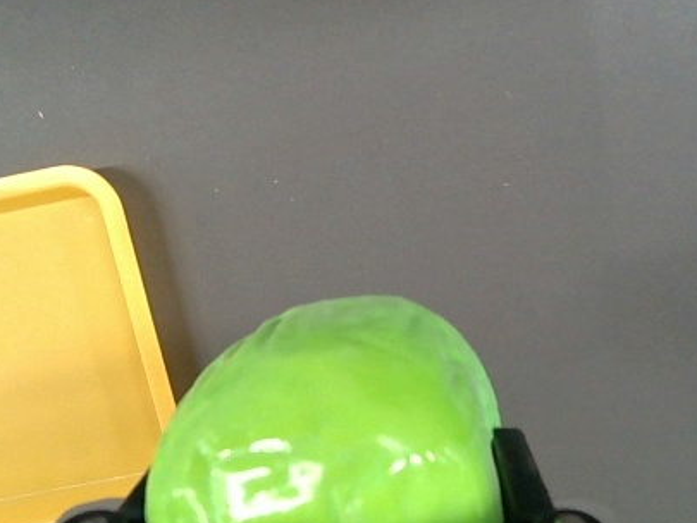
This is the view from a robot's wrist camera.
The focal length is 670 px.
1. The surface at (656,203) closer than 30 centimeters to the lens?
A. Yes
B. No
B.
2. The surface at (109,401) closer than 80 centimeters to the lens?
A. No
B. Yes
B.
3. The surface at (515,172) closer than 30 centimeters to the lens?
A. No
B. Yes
A.
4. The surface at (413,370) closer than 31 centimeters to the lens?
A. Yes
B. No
A.
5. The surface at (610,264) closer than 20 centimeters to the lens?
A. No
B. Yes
A.
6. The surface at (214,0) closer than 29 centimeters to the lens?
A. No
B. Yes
A.
